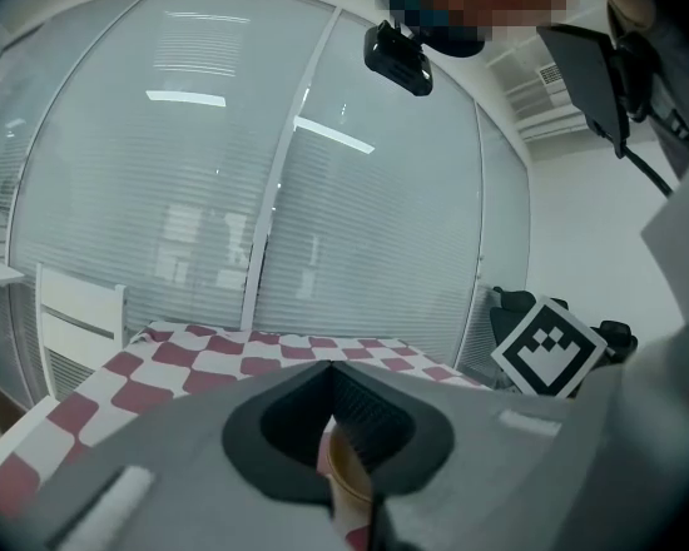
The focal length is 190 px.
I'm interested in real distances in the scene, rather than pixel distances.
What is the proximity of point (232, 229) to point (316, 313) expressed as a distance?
0.351 metres

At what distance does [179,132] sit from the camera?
1.103 ft

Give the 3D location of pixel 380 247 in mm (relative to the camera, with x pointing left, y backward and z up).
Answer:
(-126, -654, 98)

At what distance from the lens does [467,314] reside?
0.944 metres

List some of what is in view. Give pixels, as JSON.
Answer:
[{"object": "bowl", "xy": [345, 472]}]

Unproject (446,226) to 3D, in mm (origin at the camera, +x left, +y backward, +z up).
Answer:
(-465, -794, 220)

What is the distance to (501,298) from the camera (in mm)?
925

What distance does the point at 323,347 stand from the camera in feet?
1.659

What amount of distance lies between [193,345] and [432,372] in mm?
584

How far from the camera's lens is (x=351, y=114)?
55.3 centimetres

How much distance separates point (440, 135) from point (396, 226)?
0.573 metres

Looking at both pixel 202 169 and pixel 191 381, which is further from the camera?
pixel 202 169

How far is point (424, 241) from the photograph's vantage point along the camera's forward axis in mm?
741

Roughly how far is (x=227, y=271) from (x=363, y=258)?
0.424m

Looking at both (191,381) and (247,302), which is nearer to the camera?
(191,381)

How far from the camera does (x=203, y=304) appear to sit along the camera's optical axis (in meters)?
0.439

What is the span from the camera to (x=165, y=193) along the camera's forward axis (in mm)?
355

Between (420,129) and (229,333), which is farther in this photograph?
(420,129)
